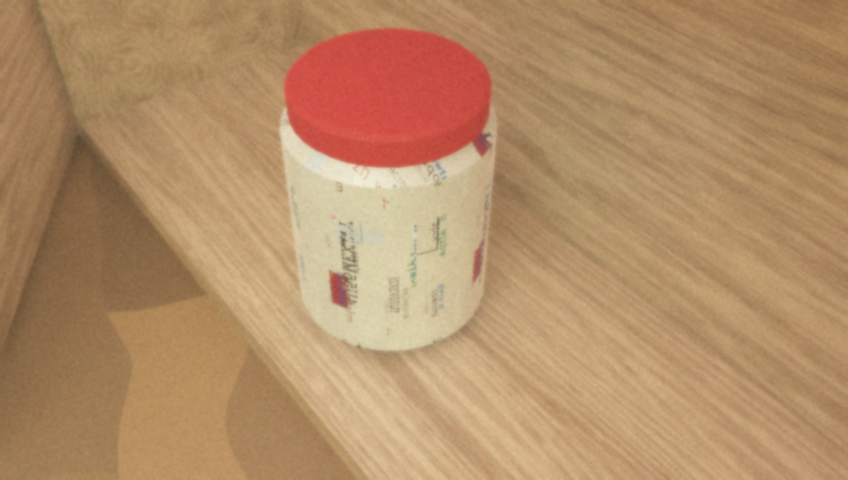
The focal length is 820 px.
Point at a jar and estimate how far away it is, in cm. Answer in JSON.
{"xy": [389, 184], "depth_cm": 29.9}
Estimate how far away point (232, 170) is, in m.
0.463
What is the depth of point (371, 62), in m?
0.325
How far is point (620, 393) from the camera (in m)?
0.353
